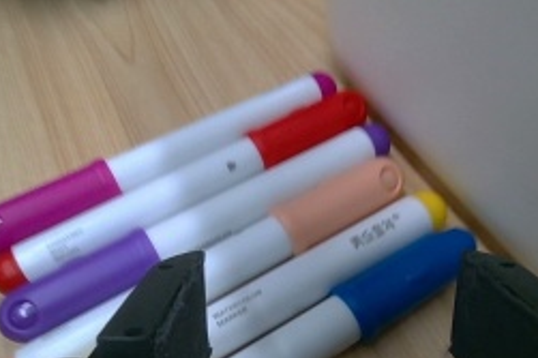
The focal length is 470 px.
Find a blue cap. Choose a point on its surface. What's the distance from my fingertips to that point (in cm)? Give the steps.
Where the fingertips would meet: pixel (327, 278), depth ≈ 11.2 cm
Blue cap: pixel (384, 292), depth ≈ 13.1 cm
Ahead = object depth - fingertip depth = 13.1 - 11.2 = 1.9 cm
Right of the fingertips ≈ 1.7 cm
Down from the fingertips ≈ 0.5 cm
Total distance = √(ahead² + right² + down²) = √(1.9² + 1.7² + 0.5²) = 2.6 cm
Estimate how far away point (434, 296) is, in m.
0.146
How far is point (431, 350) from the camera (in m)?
0.137
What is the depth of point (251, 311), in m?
0.127
